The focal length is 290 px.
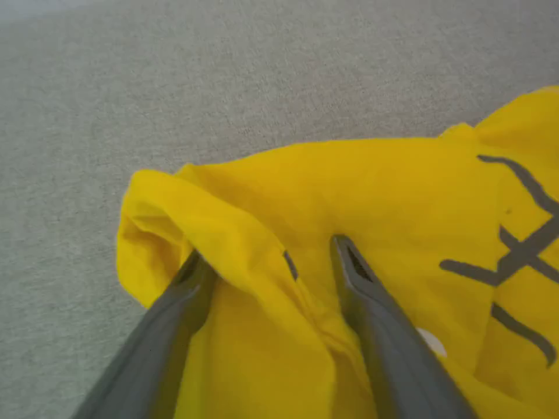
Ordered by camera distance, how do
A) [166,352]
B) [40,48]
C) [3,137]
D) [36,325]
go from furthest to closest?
[40,48]
[3,137]
[36,325]
[166,352]

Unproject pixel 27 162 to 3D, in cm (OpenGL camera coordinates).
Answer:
(-13.8, 2.6, -15.6)

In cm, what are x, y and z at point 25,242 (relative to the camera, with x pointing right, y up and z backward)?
(-12.5, -1.6, -13.8)

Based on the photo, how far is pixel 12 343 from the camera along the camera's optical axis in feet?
0.394

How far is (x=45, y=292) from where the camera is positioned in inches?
5.07

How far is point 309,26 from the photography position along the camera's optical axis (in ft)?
0.670

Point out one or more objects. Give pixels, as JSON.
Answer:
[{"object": "garment", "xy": [410, 192]}]

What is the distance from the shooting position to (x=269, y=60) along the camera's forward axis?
188mm

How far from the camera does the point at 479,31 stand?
0.208 metres

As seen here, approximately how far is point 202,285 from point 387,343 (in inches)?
2.05

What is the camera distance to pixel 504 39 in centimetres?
20.7

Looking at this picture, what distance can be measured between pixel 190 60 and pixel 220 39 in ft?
0.091

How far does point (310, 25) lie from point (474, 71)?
11.8 centimetres

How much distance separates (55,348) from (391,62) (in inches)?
9.64

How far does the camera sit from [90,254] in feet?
0.446

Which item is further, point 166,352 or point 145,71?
point 145,71

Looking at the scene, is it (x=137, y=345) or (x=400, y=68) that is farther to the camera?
(x=400, y=68)

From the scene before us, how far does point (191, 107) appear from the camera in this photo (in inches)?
6.75
